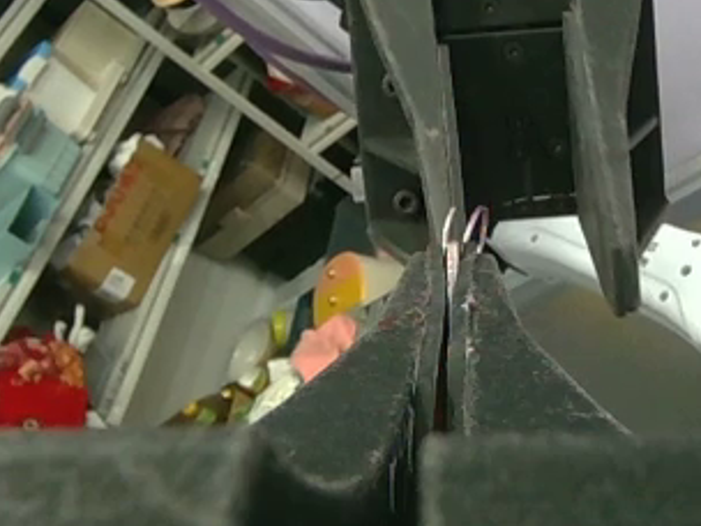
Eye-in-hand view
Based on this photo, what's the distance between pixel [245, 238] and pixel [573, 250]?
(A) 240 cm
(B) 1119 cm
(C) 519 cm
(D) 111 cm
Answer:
A
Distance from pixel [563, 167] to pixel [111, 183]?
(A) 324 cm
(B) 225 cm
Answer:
B
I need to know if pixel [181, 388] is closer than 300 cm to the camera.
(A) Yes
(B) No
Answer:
A
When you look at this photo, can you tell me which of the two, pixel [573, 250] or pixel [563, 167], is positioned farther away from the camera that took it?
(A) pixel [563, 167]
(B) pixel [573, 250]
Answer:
B
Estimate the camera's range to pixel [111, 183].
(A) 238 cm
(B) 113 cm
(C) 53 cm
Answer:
A
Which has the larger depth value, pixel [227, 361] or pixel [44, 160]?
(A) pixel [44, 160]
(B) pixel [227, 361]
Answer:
B
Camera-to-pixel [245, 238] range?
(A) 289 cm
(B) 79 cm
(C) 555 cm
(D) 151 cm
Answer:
A
